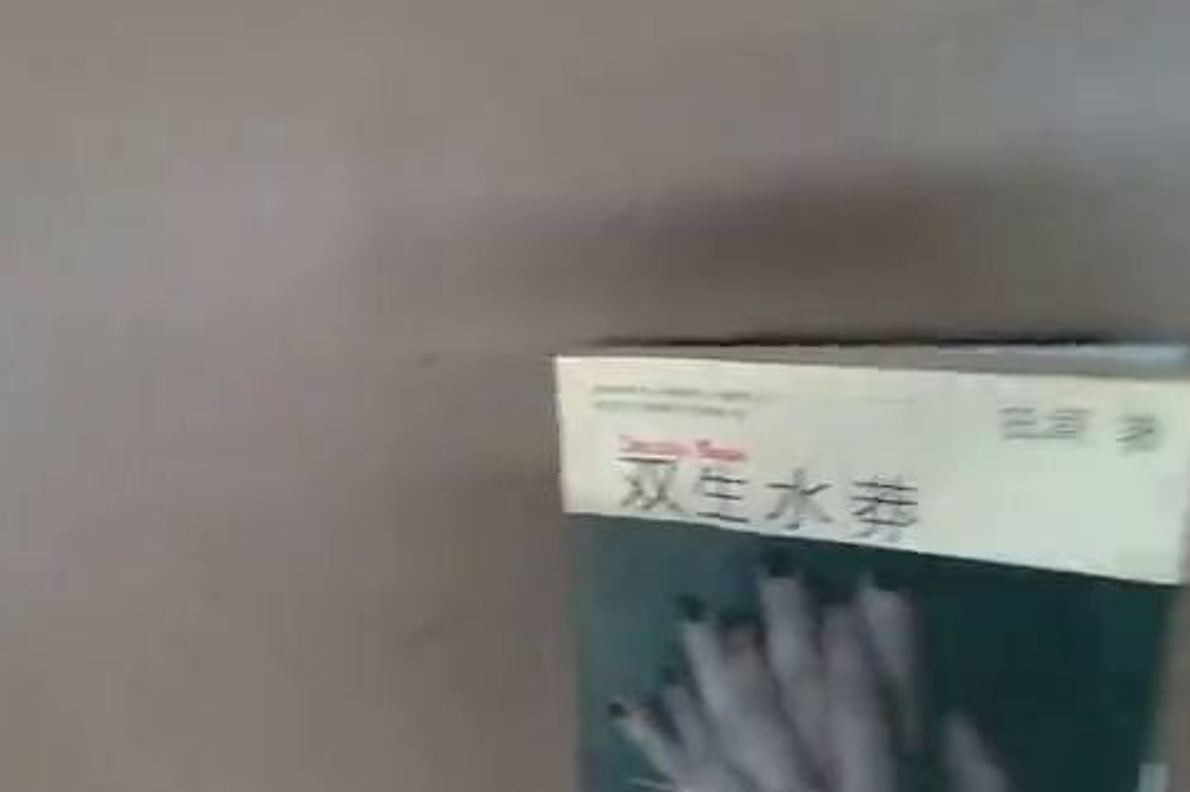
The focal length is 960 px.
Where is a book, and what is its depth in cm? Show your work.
Location: (881, 572)
Endpoints: (581, 685), (1162, 679)
Apparent size = sqrt((1162 - 581)**2 + (685 - 679)**2) = 581 px
True size ~ 16.6 cm
Depth = focal length * true size / apparent size = 960 * 16.6 / 581 = 27.4 cm
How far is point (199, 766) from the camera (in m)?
0.503
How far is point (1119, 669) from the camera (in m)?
0.243
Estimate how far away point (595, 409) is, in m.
0.291
